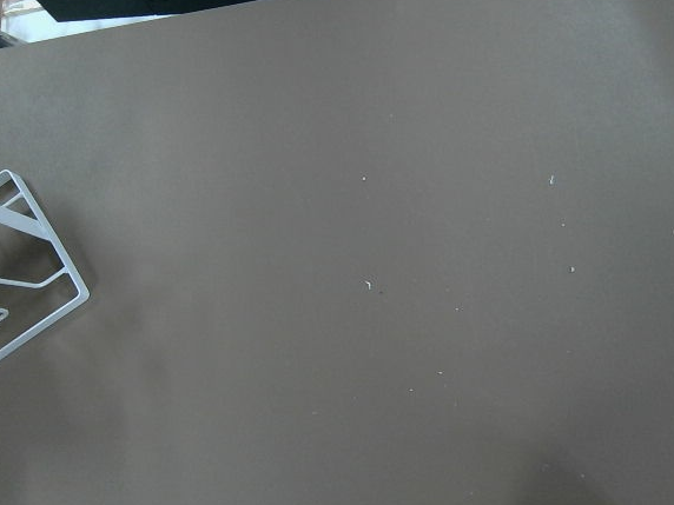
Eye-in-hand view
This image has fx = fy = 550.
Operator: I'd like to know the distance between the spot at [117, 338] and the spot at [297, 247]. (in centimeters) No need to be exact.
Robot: 16
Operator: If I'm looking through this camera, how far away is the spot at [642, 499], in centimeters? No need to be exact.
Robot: 39
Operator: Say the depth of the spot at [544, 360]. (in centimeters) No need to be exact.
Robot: 41
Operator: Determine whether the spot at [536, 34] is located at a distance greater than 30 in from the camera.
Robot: No.
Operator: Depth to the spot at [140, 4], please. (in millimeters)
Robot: 539
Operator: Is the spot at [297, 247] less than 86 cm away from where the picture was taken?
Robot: Yes.
